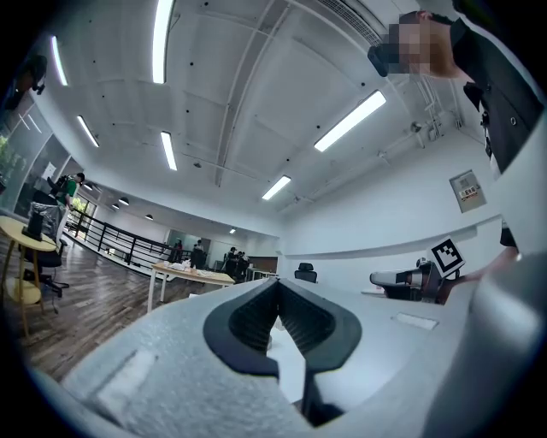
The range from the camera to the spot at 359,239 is 2.34 metres.
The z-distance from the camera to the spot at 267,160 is 3.08 metres.
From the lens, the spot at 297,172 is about 3.21 metres away.
